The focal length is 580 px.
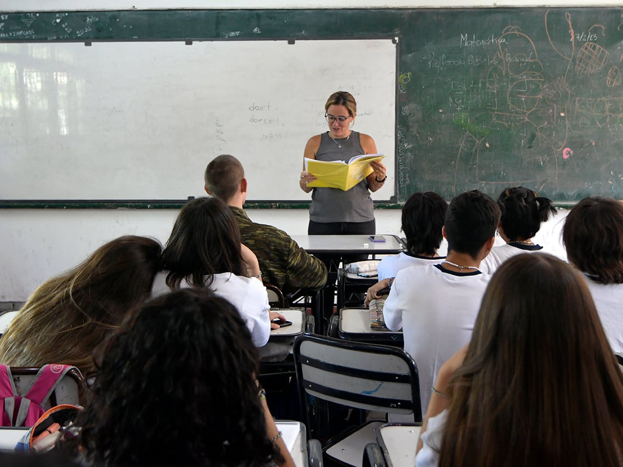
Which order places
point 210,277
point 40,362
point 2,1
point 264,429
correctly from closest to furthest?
point 264,429 → point 40,362 → point 210,277 → point 2,1

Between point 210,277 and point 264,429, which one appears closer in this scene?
point 264,429

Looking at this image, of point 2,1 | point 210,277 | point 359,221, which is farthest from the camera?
point 2,1

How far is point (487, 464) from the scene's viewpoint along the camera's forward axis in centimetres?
94

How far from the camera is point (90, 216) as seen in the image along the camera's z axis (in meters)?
5.12

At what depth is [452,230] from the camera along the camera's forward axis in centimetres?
201

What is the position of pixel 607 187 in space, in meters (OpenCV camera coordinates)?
(2.44, -0.38, 4.78)

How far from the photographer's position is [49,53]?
491 centimetres

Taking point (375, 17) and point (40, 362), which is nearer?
point (40, 362)

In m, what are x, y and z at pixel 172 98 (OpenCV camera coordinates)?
(-1.17, -1.14, 4.91)

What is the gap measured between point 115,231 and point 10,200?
96cm

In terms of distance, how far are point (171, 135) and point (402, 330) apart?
3361 mm

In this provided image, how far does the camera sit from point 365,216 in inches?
162

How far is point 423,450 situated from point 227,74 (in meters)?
4.21

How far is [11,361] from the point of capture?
1623 millimetres

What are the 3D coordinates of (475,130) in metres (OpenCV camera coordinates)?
(1.35, -0.85, 4.77)

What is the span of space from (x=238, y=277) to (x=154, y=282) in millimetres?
275

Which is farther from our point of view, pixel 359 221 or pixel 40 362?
pixel 359 221

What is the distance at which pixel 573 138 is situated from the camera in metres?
4.72

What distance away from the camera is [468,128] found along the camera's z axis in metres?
4.77

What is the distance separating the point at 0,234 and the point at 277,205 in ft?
8.18

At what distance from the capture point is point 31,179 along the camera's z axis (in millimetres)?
5070

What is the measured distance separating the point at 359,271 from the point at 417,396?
1.50 m
